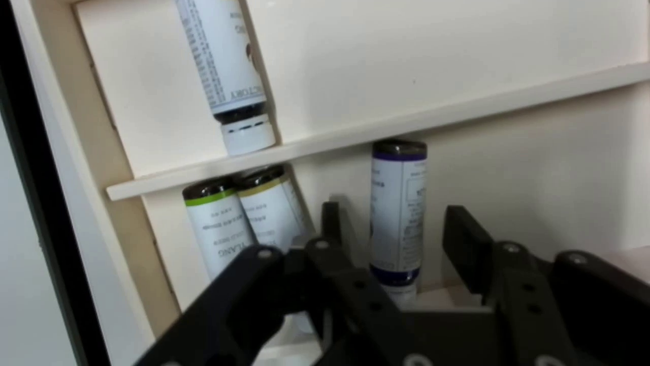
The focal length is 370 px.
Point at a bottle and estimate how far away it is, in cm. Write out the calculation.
Location: (398, 213)
Edge pixels: (370, 221), (423, 223)
Apparent span = √((423 − 370)² + (223 − 221)²) = 53 px
Actual span ≈ 2.4 cm
Distance from the camera = focal length × actual span ÷ apparent span = 370 × 2.4 ÷ 53 = 16.8 cm
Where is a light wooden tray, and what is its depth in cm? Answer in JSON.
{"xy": [355, 133], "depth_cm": 15.4}
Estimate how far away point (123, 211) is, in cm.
17.0
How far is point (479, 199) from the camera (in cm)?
18.3
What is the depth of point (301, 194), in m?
0.184
